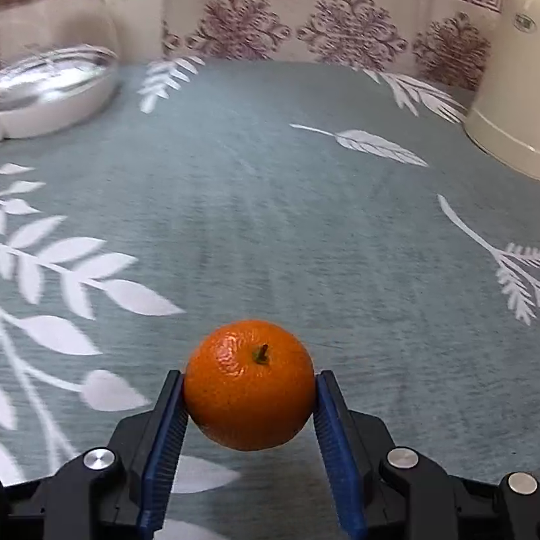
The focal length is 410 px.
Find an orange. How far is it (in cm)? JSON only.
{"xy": [250, 377], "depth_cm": 10.5}
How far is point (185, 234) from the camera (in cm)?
22.2
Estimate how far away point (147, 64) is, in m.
0.425
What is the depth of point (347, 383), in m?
0.167
